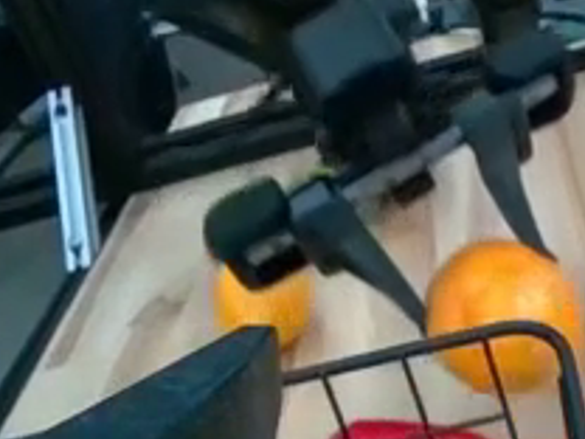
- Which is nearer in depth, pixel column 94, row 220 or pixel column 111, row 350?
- The nearer one is pixel column 111, row 350.
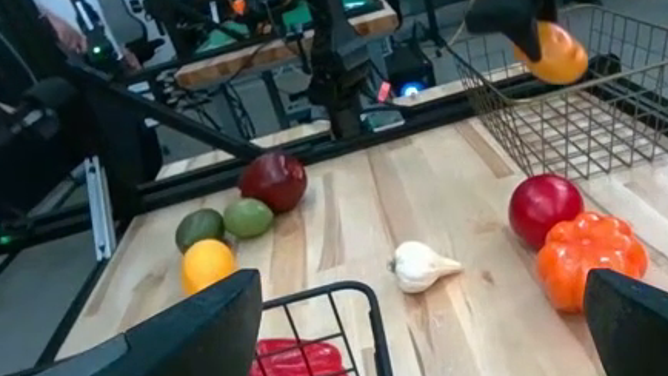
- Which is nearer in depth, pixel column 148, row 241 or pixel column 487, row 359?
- The nearer one is pixel column 487, row 359.
